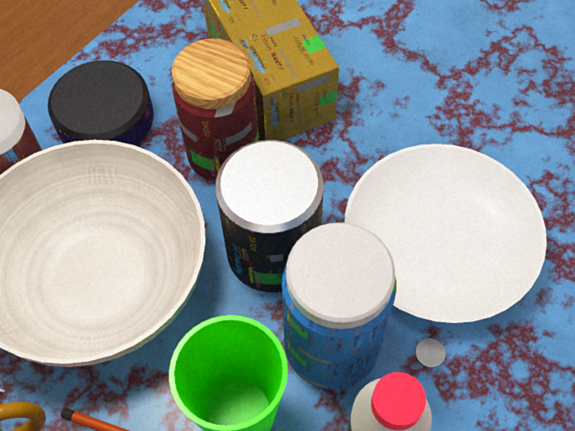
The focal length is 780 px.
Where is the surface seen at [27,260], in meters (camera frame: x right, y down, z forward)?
(-0.203, 0.036, 0.614)

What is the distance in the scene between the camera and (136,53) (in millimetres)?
728

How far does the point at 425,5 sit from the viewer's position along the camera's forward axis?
0.753 metres

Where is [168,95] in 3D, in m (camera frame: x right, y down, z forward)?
(-0.107, -0.108, 0.704)

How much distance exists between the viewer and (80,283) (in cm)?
61.2

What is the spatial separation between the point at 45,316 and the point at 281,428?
198mm

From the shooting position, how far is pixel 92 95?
661 mm

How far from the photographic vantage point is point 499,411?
1.852ft

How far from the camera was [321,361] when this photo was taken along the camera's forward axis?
516 mm

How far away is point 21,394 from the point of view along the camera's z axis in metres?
0.575

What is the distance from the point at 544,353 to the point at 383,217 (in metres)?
0.162

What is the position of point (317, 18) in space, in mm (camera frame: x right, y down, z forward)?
(29, -189, 747)

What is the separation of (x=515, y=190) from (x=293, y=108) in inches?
7.58

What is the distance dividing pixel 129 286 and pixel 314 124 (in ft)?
0.692

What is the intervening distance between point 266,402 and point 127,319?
0.124 metres

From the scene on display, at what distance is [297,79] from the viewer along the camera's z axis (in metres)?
0.619

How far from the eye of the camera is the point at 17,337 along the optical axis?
566 mm

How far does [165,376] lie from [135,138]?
0.207 meters
